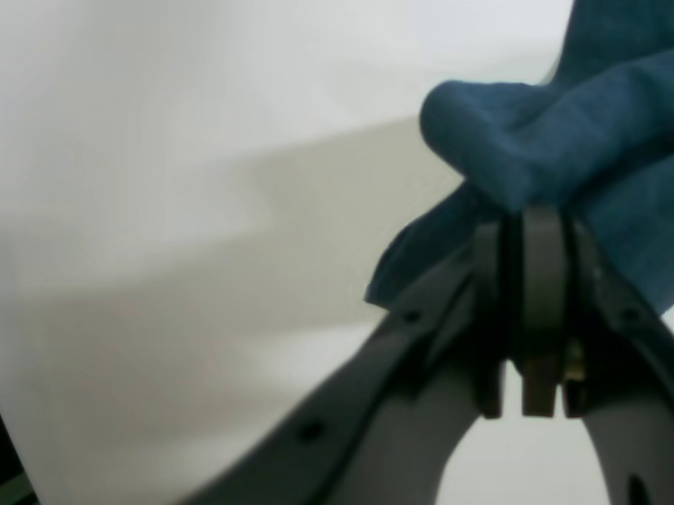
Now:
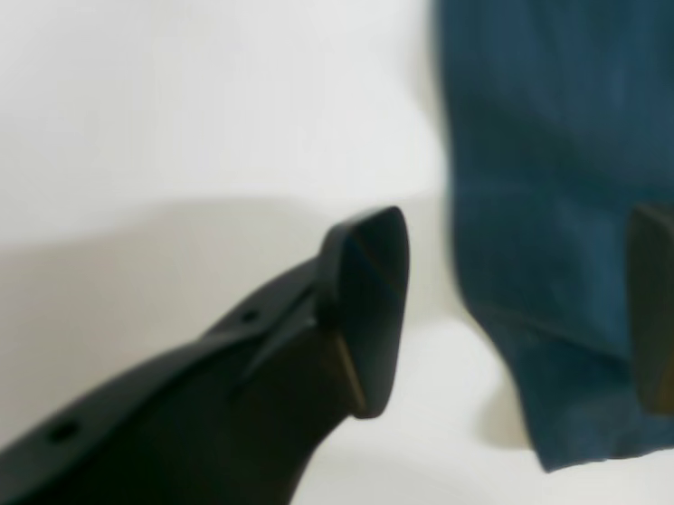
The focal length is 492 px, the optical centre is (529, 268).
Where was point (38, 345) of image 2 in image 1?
[213, 394]
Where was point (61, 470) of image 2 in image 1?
on the gripper
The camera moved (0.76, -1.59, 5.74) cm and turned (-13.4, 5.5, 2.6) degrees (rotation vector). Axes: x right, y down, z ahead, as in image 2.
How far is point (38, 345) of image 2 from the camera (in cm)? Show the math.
Same point in image 1: (213, 394)
Lens distortion: too large to triangulate
Depth: about 19.7 cm
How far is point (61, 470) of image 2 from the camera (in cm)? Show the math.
Same point in image 1: it moves with the camera, so can't triangulate
Depth: about 4.8 cm
